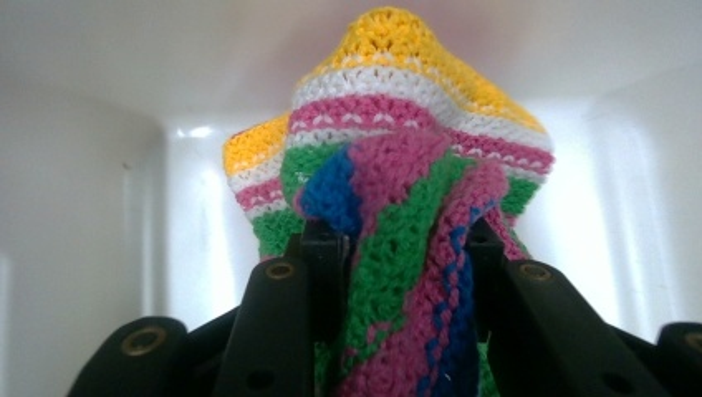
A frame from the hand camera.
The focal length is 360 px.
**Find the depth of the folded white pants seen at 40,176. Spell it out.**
Can't see any folded white pants

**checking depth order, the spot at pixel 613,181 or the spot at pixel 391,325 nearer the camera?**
The spot at pixel 391,325

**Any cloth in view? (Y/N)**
Y

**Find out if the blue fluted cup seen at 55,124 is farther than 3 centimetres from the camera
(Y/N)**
Blue fluted cup not found

